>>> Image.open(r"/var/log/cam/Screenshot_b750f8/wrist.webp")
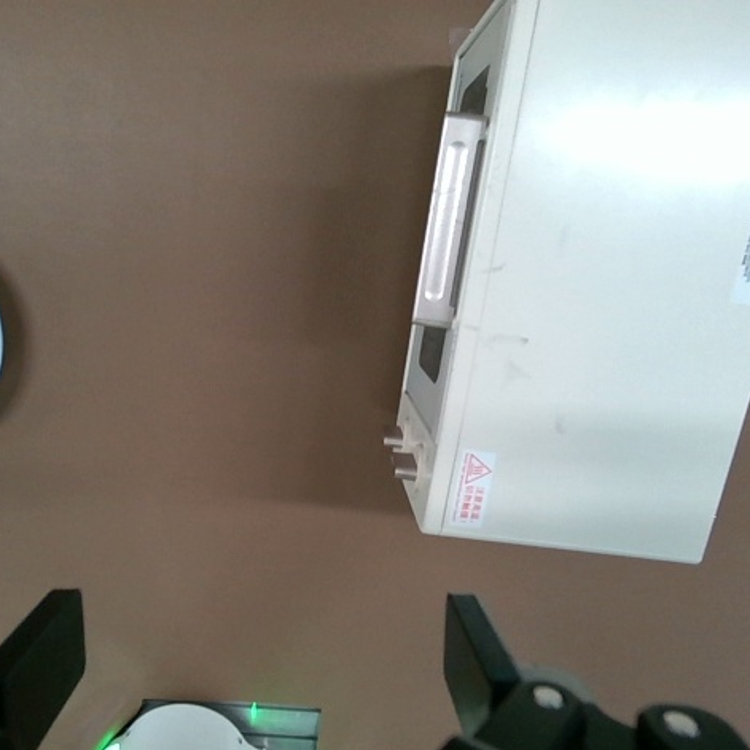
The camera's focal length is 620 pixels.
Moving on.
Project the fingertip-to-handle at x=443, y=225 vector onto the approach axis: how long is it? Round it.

Something like 25 cm.

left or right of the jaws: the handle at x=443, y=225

The handle at x=443, y=225? right.

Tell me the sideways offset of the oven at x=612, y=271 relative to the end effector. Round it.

19 cm right or so.

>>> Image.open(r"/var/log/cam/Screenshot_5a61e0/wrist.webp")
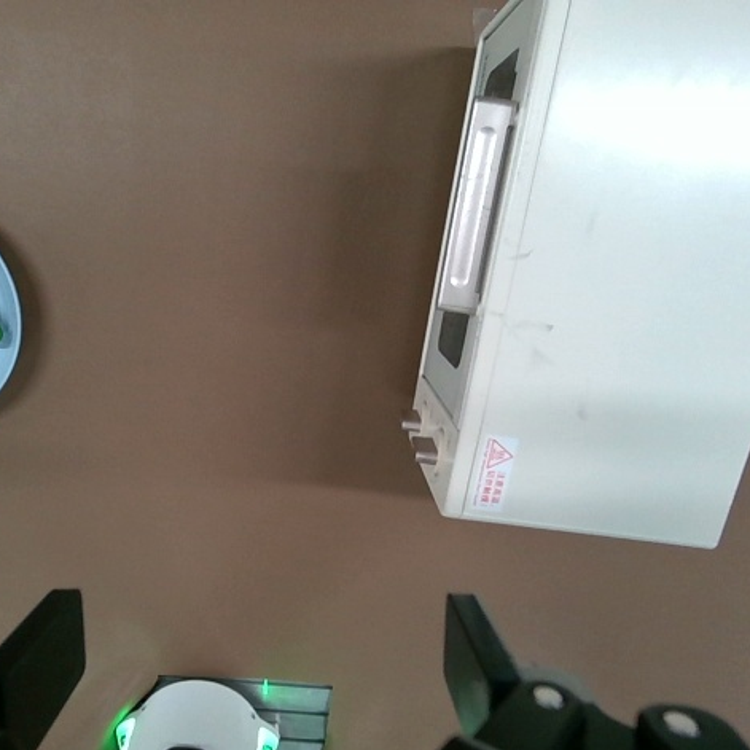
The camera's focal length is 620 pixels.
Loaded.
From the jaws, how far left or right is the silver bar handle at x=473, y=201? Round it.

11 cm right.

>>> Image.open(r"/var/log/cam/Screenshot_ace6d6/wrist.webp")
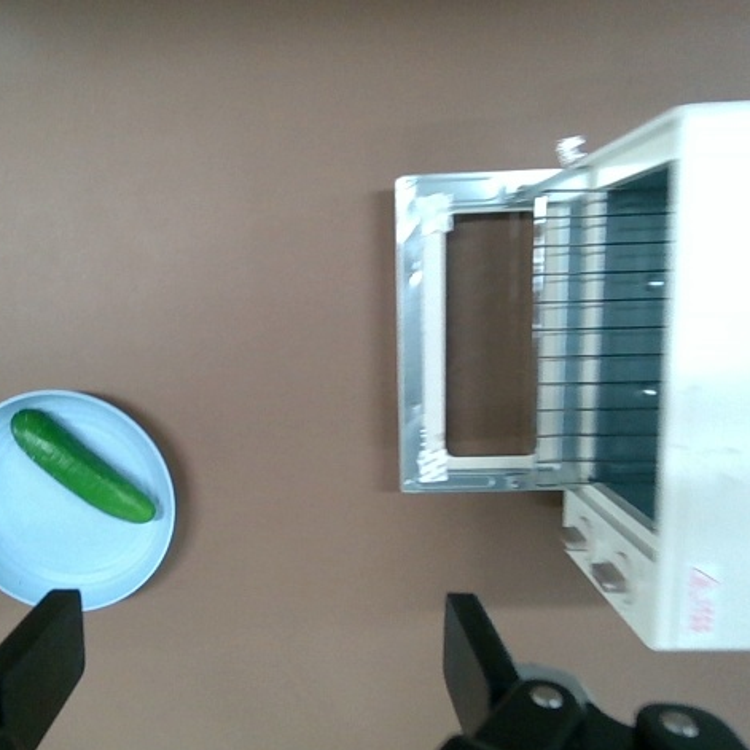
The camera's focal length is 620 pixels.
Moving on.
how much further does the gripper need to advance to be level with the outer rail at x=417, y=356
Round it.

43 cm in the pointing direction.

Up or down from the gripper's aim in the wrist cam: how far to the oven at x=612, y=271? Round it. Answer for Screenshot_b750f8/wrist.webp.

I'd say 9 cm up.

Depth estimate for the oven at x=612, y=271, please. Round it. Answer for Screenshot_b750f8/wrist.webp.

Its depth is about 38 cm.

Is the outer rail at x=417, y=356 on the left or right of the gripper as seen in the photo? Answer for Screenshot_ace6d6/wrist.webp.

My answer: right.

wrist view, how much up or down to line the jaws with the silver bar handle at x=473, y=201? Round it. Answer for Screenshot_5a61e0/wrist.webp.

14 cm up relative to the gripper axis.

